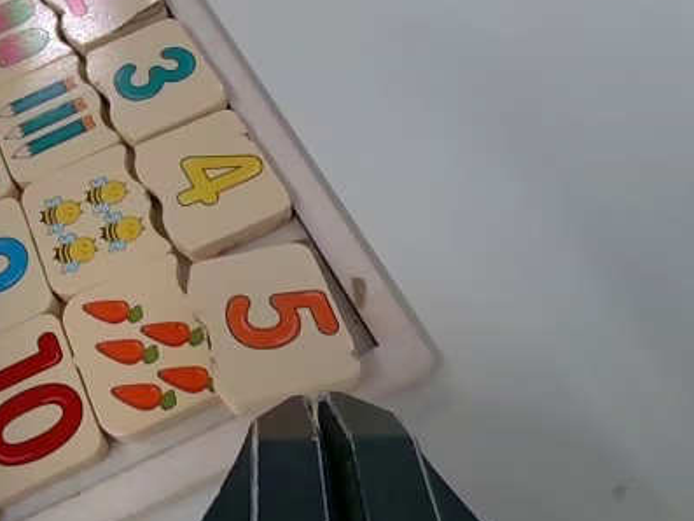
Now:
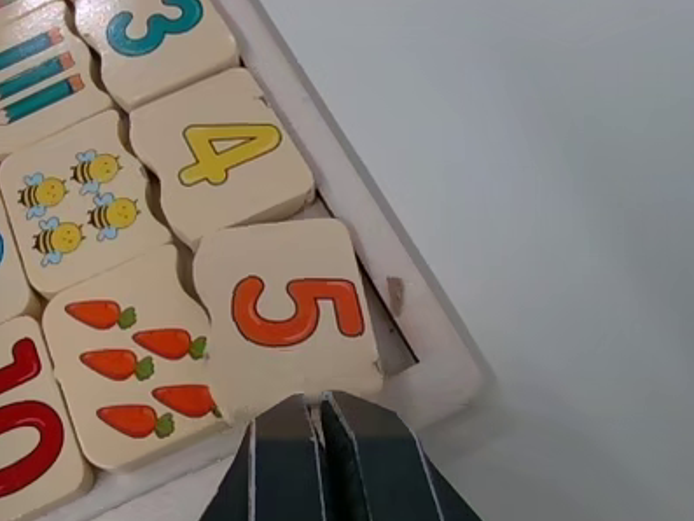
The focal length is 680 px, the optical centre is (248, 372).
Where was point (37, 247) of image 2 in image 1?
[57, 258]
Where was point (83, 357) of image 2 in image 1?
[98, 346]
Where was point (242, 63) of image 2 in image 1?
[229, 106]
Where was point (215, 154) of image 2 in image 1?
[208, 180]
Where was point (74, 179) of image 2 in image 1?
[88, 201]
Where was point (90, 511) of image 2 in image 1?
[105, 473]
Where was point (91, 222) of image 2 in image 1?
[103, 237]
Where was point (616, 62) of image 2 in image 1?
[536, 103]
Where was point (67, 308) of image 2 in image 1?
[84, 307]
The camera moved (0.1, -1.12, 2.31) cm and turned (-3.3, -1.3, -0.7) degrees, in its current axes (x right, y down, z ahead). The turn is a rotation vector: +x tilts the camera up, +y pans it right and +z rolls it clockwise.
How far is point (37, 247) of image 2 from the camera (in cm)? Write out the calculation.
In image 1: (57, 258)
Lens distortion: small
Corrected for the turn = (57, 258) rotated by (3.3, 1.3, 0.7) degrees = (73, 216)
Parallax in x = 73 − 37 = 36 px
Pixels from centre = 73 − 248 = -175 px
Depth = (focal length × move right − pixels from centre × move ahead) / parallax = (680 × 0.1 − (-175) × 2.31) / 36 = (68 − (-404.25)) / 36 = 472.25 / 36 = 13.1 cm
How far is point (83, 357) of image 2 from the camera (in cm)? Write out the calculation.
In image 1: (98, 346)
Lens distortion: small
Corrected for the turn = (98, 346) rotated by (3.3, 1.3, 0.7) degrees = (114, 305)
Parallax in y = 305 − 357 = -52 px
Pixels from centre = 305 − 372 = -67 px
Depth = (focal length × move down − pixels from centre × move ahead) / parallax = (680 × (-1.12) − (-67) × 2.31) / (-52) = (-761.6 − (-154.77)) / (-52) = -606.83 / (-52) = 11.7 cm
